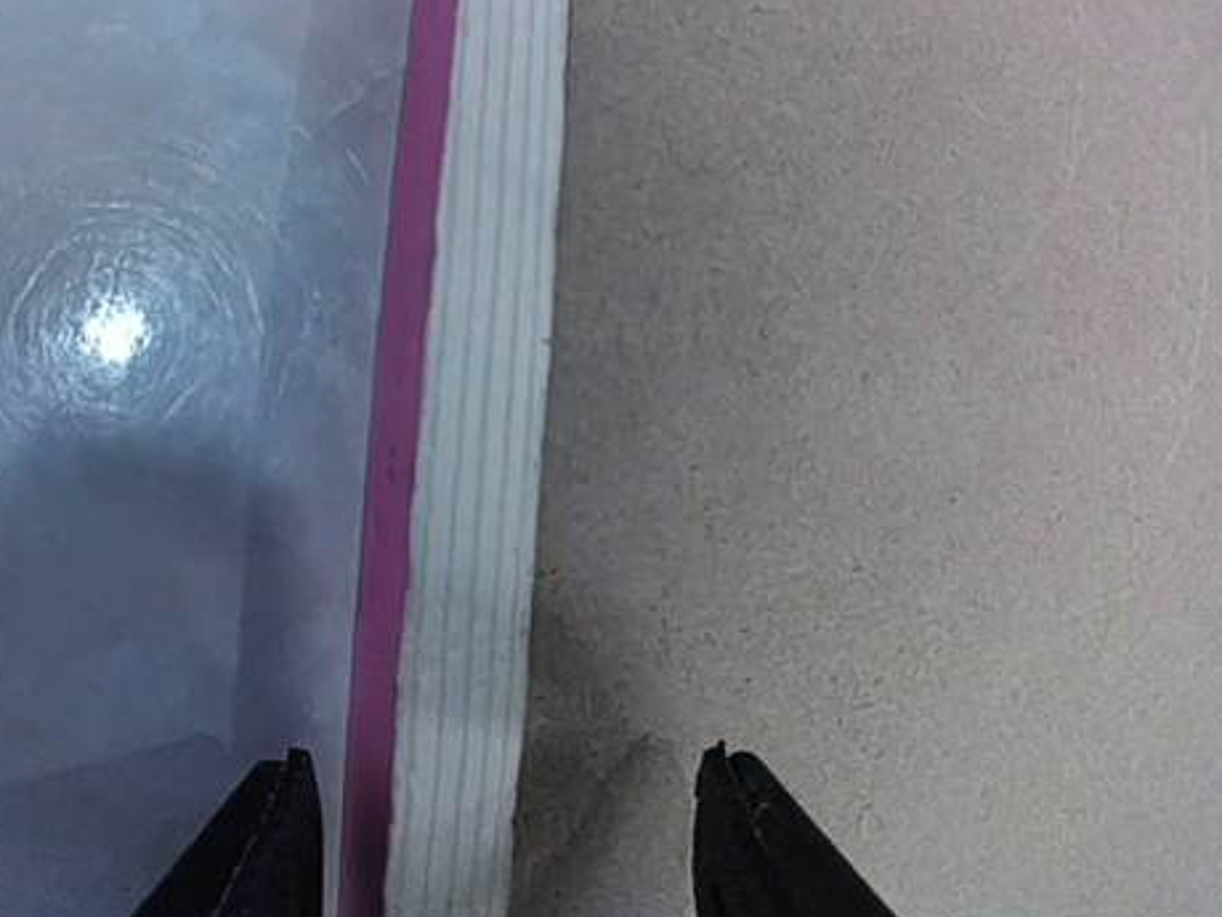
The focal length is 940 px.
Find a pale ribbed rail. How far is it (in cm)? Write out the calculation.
Location: (487, 309)
Edges: (429, 330), (548, 338)
Span in pixels = sqrt((548 - 429)^2 + (338 - 330)^2) = 119 px
Physical span: about 1.3 cm
Depth = focal length * physical span / span in pixels = 940 * 1.3 / 119 = 10.3 cm
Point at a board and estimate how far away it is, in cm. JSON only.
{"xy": [917, 362], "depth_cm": 14.0}
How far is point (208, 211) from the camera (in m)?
0.108
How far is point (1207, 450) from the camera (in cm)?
16.7
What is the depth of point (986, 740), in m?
0.134
